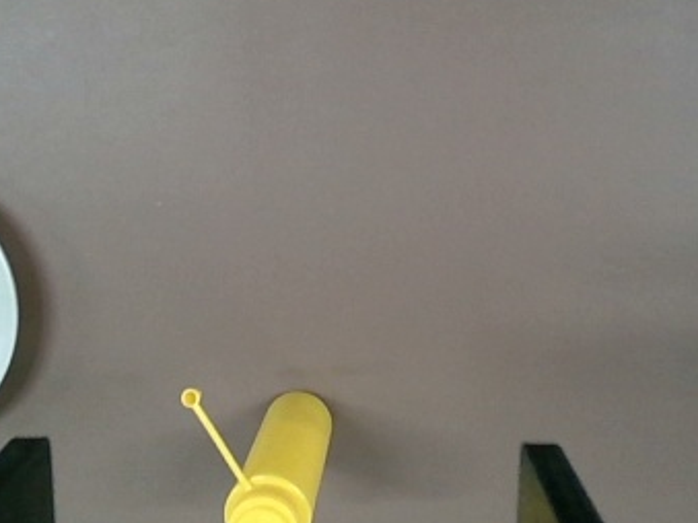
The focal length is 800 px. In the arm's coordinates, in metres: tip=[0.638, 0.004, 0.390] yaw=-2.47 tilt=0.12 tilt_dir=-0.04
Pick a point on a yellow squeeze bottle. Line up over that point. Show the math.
Yellow squeeze bottle: pixel (272, 497)
Spot straight below the gripper: (376, 236)
Gap right in the picture: about -0.050 m
Gap up in the picture: about -0.120 m
Picture right, in the arm's axes = (cos(yaw), sin(yaw)) = (cos(-2.47), sin(-2.47)) = (-0.783, -0.622)
Picture up, in the arm's axes = (-sin(yaw), cos(yaw)) = (0.622, -0.783)
Move = gap right * picture right + gap up * picture up = -0.050 * (-0.783, -0.622) + (-0.120) * (0.622, -0.783) = (-0.035, 0.125) m
New position = tip + move = (0.638, 0.004) + (-0.035, 0.125) = (0.603, 0.129) m
Distance to move = sqrt((-0.035)^2 + 0.125^2) = 0.130 m
Lined up before moving (within 0.02 m)? 0.130 >= 0.02, so no
